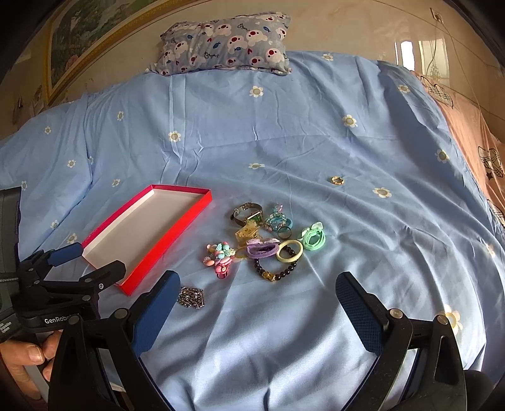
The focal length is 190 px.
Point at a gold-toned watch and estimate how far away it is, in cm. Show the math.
Location: (256, 216)
Endpoints: (231, 214), (262, 214)
Size in pixels = 262 − 231 = 31 px
Physical size ≈ 5.9 cm
Distance from the camera = focal length × physical size ÷ size in pixels = 190 × 5.9 ÷ 31 = 36.2 cm
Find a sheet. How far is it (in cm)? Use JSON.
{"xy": [409, 221], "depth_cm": 26.8}
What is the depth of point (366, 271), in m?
0.217
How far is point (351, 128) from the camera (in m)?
0.499
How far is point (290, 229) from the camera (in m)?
0.312
